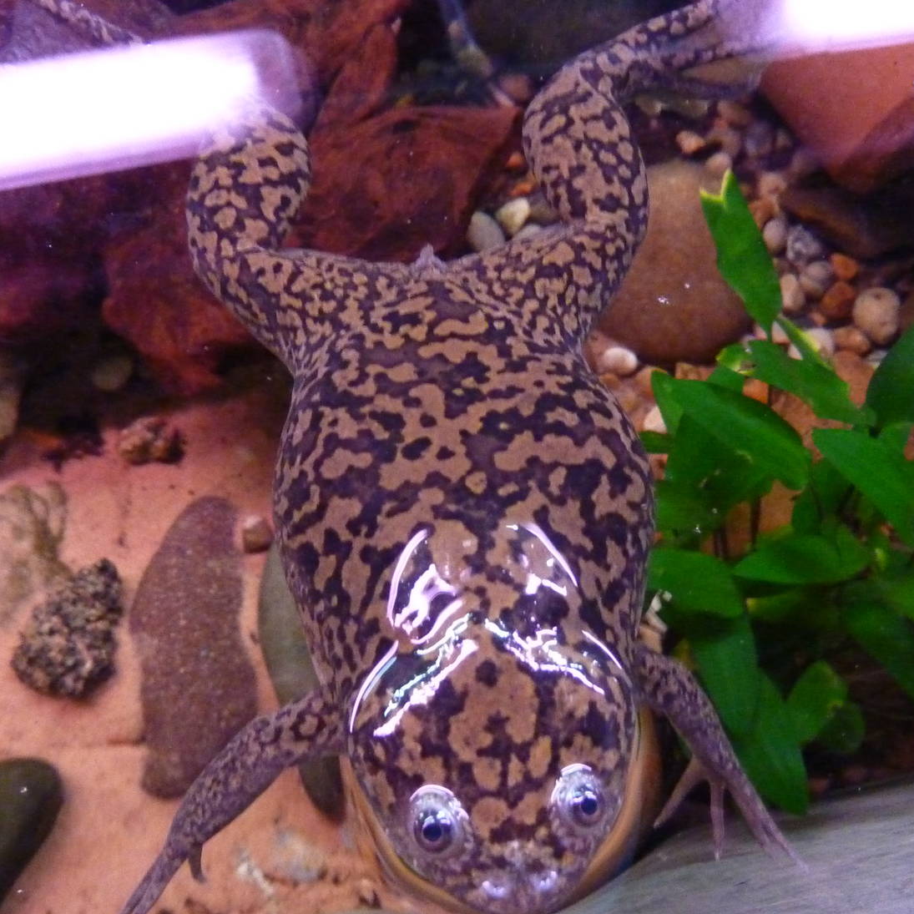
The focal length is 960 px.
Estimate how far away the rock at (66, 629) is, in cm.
33.7
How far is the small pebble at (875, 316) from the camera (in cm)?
38.7
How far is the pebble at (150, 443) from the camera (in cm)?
34.1
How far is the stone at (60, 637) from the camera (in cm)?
33.7
